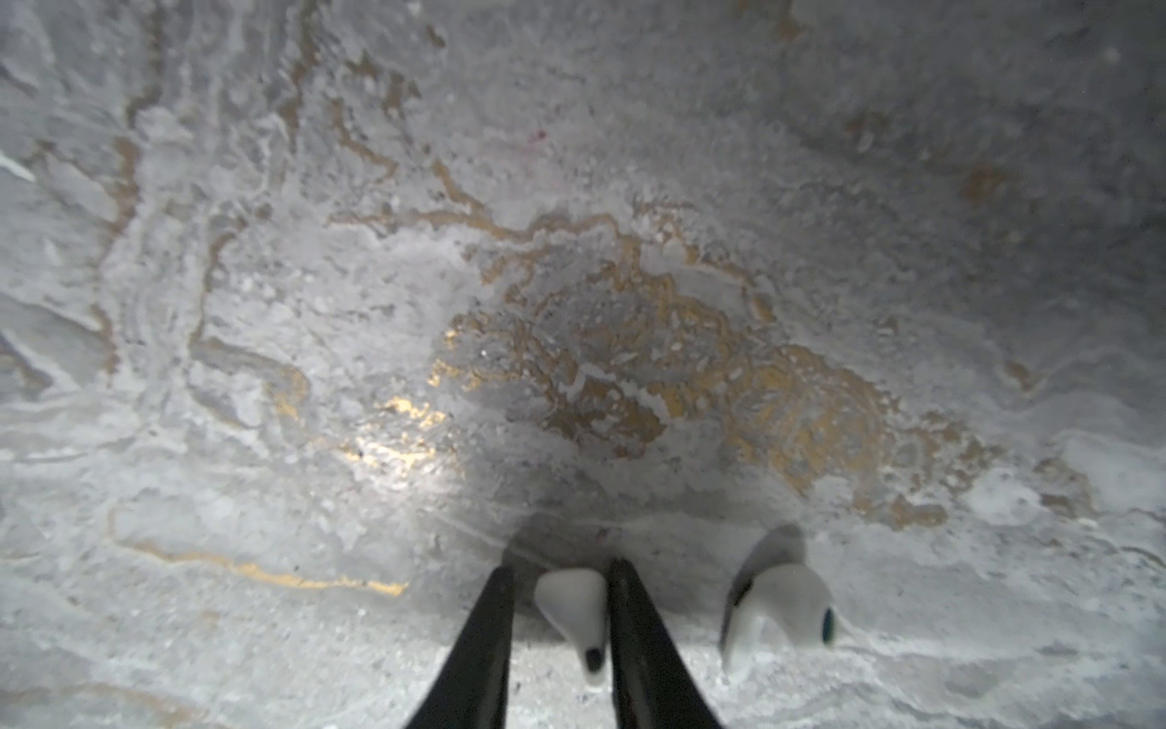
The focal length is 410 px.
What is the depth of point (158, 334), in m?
0.078
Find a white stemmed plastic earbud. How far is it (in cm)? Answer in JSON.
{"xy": [787, 596], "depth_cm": 8.4}
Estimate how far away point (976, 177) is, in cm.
7.2
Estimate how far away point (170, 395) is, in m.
0.081
